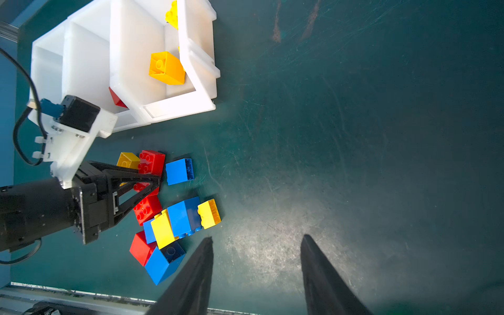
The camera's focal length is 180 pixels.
To keep the studded yellow brick at column 161, row 226 in view, which half of the photo should you cover, the right or left? right
Viewed in portrait after an anticlockwise quarter-turn, does the studded yellow brick at column 161, row 226 lie toward the top or bottom? bottom
From the wrist camera's view, if the gripper slides right, is it moving toward or away from the yellow lego at column 207, row 209? away from
